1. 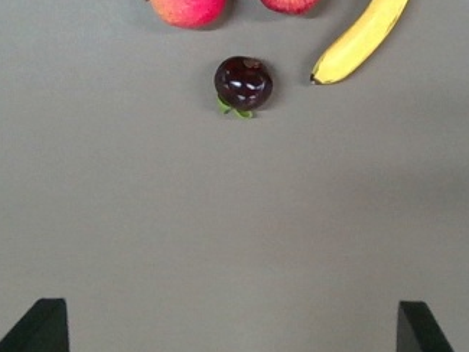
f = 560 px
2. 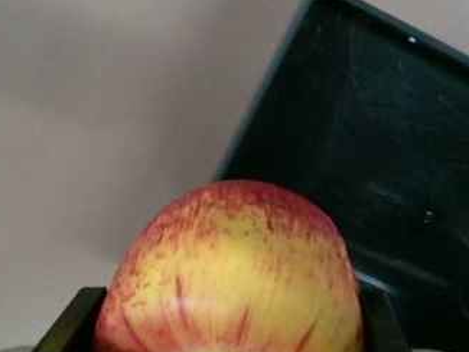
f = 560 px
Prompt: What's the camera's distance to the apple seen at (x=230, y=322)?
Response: 127 millimeters

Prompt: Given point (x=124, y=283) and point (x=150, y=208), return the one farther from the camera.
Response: point (x=150, y=208)

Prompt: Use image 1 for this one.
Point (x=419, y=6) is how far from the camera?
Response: 576 millimeters

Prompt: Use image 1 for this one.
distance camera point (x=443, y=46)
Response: 583 millimeters

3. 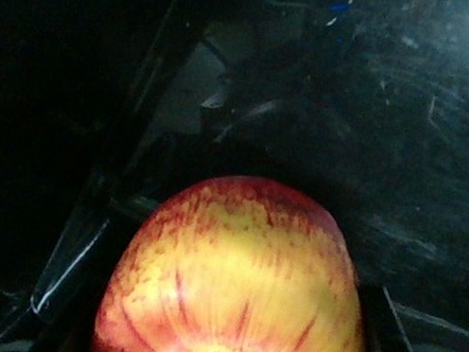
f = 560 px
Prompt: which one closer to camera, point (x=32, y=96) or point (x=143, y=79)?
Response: point (x=32, y=96)

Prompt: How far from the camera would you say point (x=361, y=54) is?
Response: 182 millimeters

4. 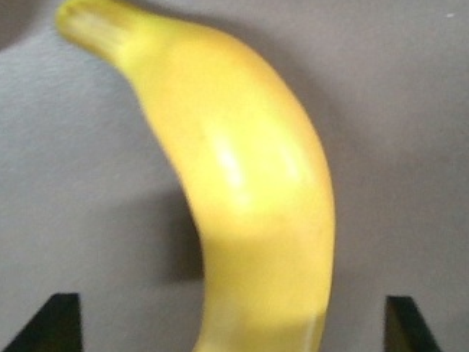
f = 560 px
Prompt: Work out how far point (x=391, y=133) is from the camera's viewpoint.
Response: 170 millimeters

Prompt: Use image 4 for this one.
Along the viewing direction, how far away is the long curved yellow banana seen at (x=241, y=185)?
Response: 141 millimeters

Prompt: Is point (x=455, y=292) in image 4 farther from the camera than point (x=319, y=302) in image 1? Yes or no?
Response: no

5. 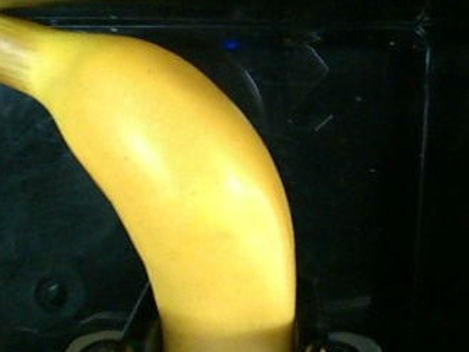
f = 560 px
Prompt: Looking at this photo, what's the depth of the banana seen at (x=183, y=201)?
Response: 128 millimeters

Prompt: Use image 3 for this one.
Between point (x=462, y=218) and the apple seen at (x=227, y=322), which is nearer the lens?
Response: the apple seen at (x=227, y=322)

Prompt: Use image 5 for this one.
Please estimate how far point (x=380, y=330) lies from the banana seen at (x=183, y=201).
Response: 148 millimeters

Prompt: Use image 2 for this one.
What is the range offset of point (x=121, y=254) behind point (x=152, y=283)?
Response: 324 millimeters

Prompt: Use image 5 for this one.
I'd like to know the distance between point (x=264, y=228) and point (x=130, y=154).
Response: 35 millimeters

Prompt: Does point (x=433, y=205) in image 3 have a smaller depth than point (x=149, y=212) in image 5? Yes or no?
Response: no

